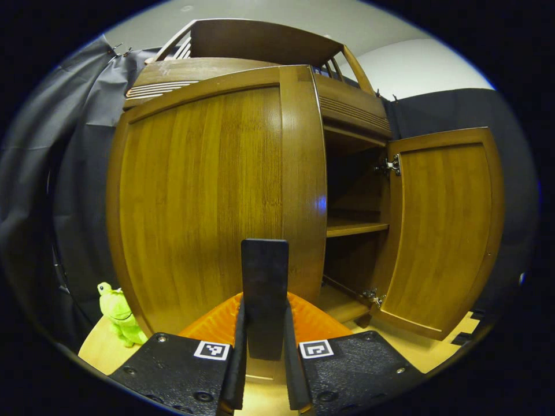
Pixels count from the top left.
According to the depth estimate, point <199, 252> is 159 millimeters from the camera.
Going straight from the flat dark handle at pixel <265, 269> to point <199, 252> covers 83 millimeters.
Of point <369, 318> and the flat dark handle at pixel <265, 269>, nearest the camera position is the flat dark handle at pixel <265, 269>.
